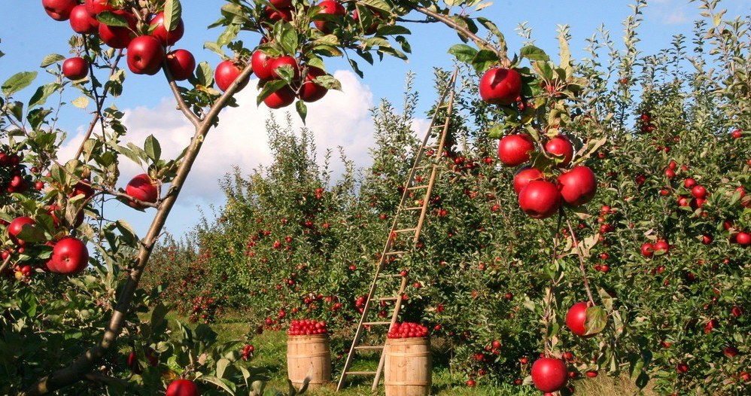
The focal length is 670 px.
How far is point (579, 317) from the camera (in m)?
1.52
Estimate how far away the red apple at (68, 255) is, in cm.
147.7
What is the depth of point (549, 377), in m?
1.66
